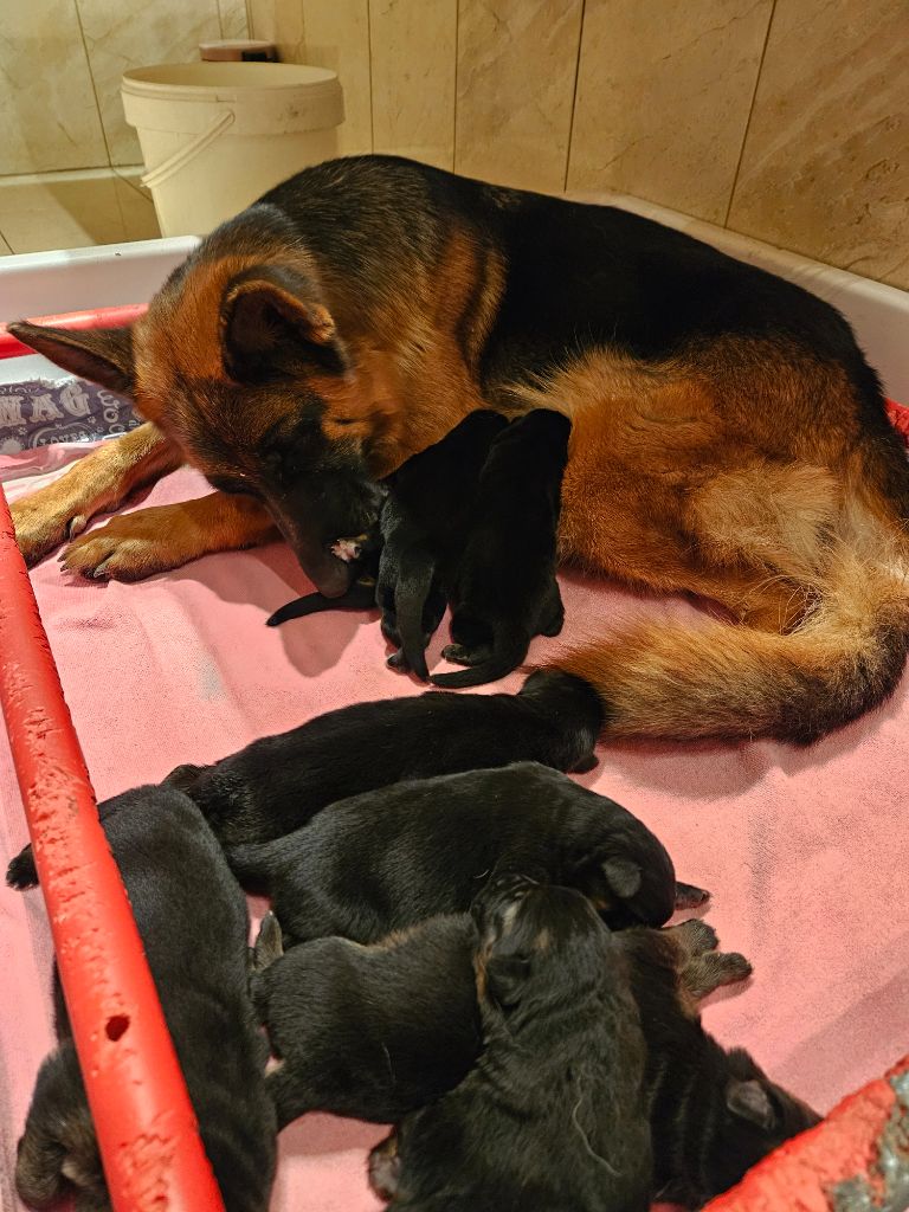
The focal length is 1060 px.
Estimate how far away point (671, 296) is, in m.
0.965
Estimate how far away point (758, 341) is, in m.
0.917
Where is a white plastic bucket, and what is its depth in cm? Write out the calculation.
Pixel: (229, 134)
Endpoints: (143, 158), (342, 97)
Size in the image = √((342 − 143)² + (158 − 97)²) = 208 px
Actual size ≈ 27.0 cm
Distance from the camera = focal length × actual size ÷ size in the image = 1060 × 27.0 ÷ 208 = 137.6 cm
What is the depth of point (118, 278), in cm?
122.3
